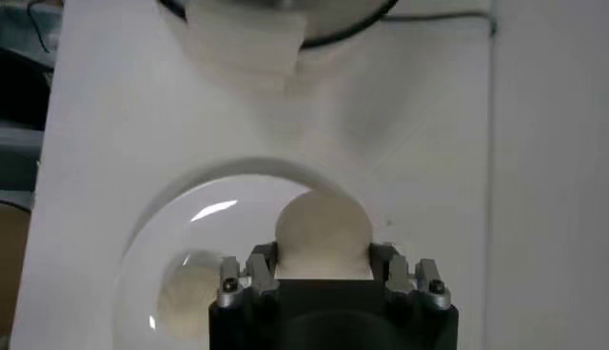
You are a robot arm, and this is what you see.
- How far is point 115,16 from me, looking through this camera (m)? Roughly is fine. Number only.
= 0.40
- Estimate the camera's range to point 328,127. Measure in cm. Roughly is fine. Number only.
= 43
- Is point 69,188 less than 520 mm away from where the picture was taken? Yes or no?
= Yes
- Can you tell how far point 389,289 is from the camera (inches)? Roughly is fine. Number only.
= 6
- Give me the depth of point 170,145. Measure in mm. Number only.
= 400
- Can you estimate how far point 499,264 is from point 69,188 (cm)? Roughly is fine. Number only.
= 58
